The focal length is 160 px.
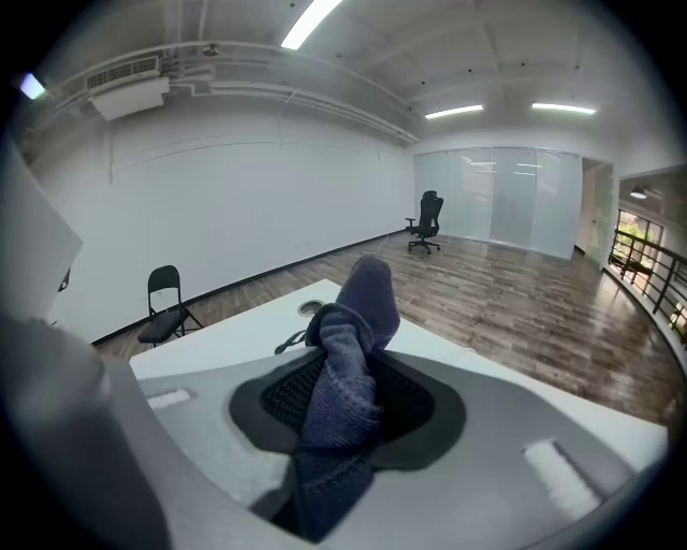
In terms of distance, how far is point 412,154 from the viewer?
3.620 metres

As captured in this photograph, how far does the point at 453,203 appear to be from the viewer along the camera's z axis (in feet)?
11.101

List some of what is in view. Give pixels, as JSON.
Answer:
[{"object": "dark blue cloth", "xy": [360, 317]}]

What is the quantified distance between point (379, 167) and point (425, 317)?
11.311ft

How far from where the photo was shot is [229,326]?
1.017 ft

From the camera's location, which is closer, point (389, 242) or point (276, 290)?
point (276, 290)

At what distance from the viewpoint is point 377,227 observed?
12.205 feet

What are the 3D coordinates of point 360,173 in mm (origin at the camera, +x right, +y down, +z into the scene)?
(225, -2118, 3036)

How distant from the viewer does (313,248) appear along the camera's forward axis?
2916mm

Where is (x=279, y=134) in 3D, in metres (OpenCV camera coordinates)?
(-1.101, -2.224, 1.965)

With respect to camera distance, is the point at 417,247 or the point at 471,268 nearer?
the point at 471,268

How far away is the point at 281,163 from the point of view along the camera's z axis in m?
2.151

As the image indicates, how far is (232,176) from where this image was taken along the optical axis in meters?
1.804

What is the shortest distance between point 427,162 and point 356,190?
2.229m

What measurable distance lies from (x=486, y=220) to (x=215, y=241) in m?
5.208

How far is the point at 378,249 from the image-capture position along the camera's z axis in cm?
313.5

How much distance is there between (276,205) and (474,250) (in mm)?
3639

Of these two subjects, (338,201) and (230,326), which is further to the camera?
(338,201)
